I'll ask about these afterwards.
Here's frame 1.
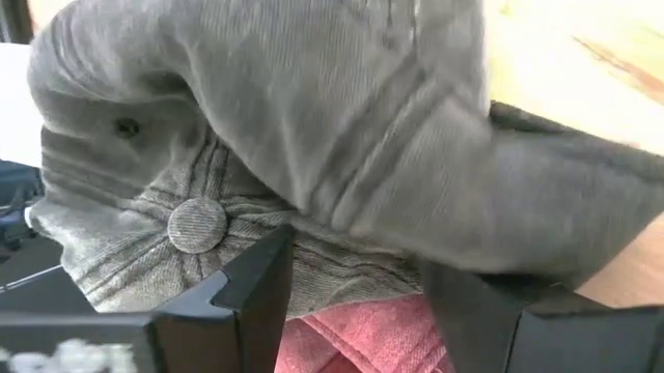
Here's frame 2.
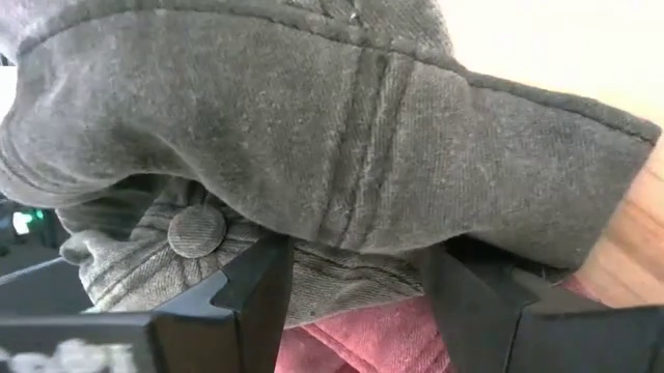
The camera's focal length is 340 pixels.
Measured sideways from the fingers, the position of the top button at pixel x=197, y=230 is 0.05 m left.
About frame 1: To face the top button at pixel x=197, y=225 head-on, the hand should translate 0.05 m left and 0.01 m up.
